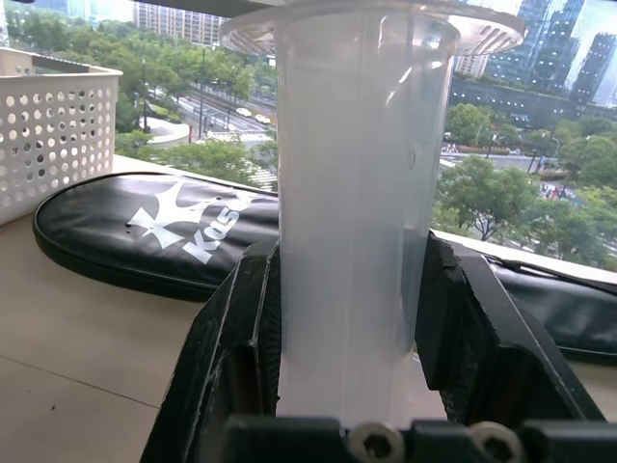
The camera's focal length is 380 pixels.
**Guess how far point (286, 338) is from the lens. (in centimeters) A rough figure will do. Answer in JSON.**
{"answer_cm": 9}

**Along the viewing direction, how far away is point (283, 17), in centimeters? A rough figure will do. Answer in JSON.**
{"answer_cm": 7}

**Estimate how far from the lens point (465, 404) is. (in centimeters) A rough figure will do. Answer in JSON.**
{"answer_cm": 7}

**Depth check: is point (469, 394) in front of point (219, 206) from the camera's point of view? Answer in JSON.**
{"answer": true}

